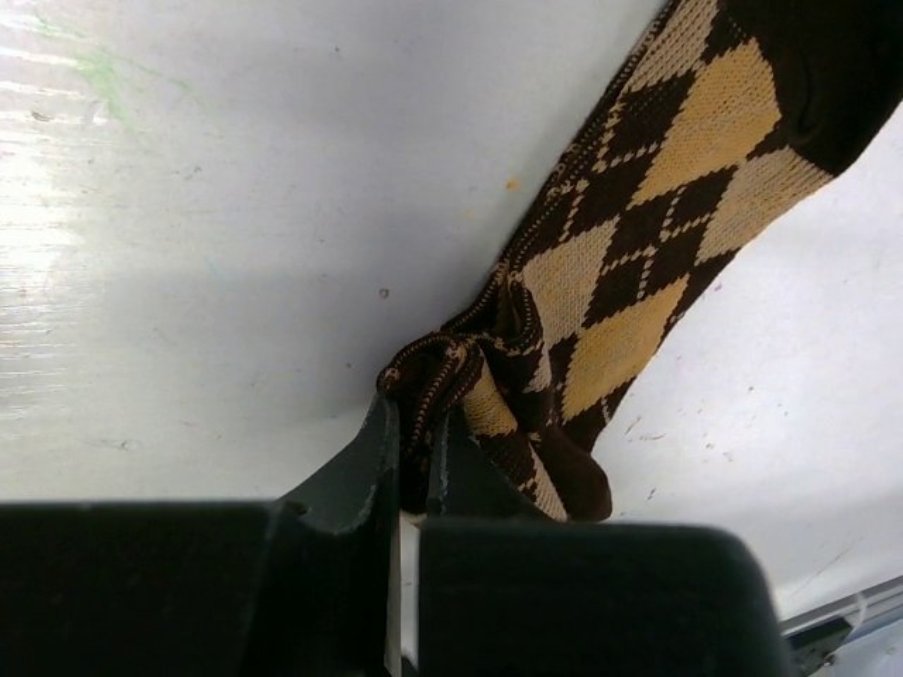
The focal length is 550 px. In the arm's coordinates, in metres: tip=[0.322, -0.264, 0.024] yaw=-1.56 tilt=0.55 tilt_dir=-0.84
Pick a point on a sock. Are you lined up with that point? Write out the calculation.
Sock: at (741, 105)
Going straight down, the gripper lands at: (406, 377)
Error right in the image ≈ 0.097 m
Error up in the image ≈ 0.071 m
Image right, in the arm's axes = (cos(yaw), sin(yaw)) = (cos(-1.56), sin(-1.56)) = (0.011, -1.000)
Image up, in the arm's axes = (-sin(yaw), cos(yaw)) = (1.000, 0.011)
Move = error right × image right + error up × image up = 0.097 × (0.011, -1.000) + 0.071 × (1.000, 0.011) = (0.072, -0.096) m
Target = tip + move = (0.322, -0.264) + (0.072, -0.096) = (0.394, -0.360) m
Distance to move = √(0.072² + (-0.096)²) = 0.120 m
Lined up (within 0.02 m)? 0.120 ≥ 0.02, so no
